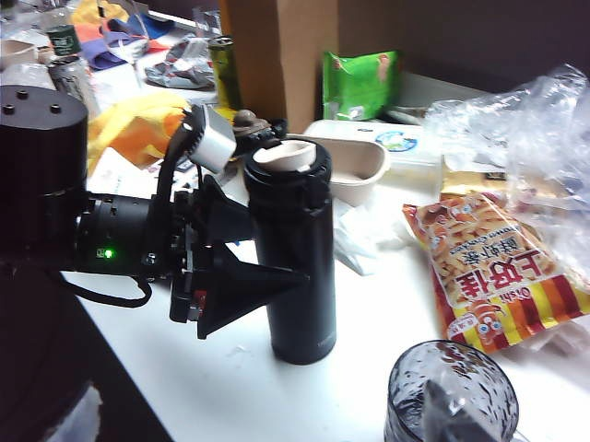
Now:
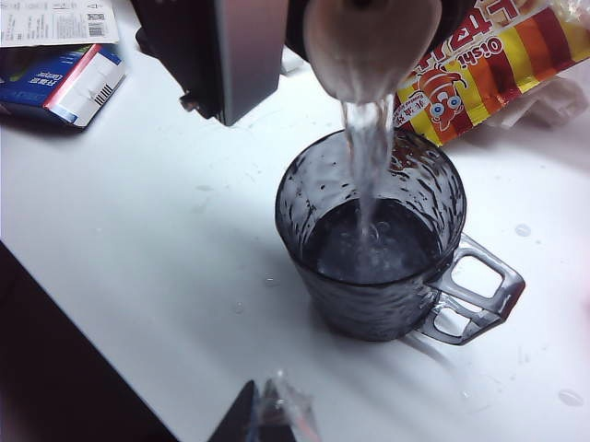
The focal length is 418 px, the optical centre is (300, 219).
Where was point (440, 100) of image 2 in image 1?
[485, 322]
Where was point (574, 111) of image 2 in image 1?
[584, 347]
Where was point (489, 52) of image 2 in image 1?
[521, 296]
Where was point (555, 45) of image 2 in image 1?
[568, 300]
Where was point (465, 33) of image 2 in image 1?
[504, 280]
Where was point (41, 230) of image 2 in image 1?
[163, 366]
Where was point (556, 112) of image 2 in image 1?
[570, 345]
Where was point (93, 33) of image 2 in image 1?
hidden
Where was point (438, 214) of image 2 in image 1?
[492, 411]
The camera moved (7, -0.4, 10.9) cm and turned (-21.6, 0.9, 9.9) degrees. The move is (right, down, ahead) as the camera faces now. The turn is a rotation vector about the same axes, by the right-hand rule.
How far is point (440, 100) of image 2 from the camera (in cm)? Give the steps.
Same point in image 1: (485, 322)
Lens distortion: small
Corrected for the turn = (485, 322) rotated by (21.6, -0.9, -9.9) degrees = (477, 130)
Parallax in x = 477 - 440 = 37 px
Pixels from centre = 477 - 300 = 177 px
Depth = (focal length * move right - pixels from centre * move ahead) / parallax = (418 * 7 - 177 * 10.9) / 37 = (2926 - 1929.3) / 37 = 996.7 / 37 = 26.9 cm
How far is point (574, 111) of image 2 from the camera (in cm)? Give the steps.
Same point in image 1: (584, 347)
Lens distortion: small
Corrected for the turn = (584, 347) rotated by (21.6, -0.9, -9.9) degrees = (573, 138)
Parallax in y = 138 - 111 = 27 px
Pixels from centre = 138 - 219 = -81 px
Depth = (focal length * move down - pixels from centre * move ahead) / parallax = (418 * (-0.4) - (-81) * 10.9) / 27 = (-167.2 - (-882.9)) / 27 = 715.7 / 27 = 26.5 cm
